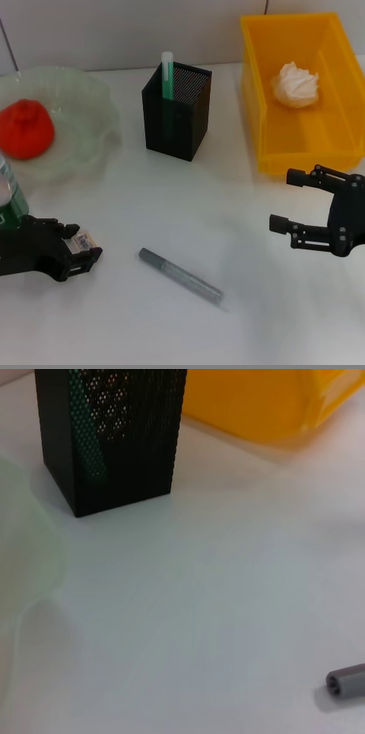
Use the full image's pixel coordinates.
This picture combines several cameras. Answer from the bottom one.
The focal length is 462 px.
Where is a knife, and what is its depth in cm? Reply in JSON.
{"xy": [346, 681], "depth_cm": 20.7}
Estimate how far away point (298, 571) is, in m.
0.27
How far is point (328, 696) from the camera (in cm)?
21.5
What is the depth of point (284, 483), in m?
0.33
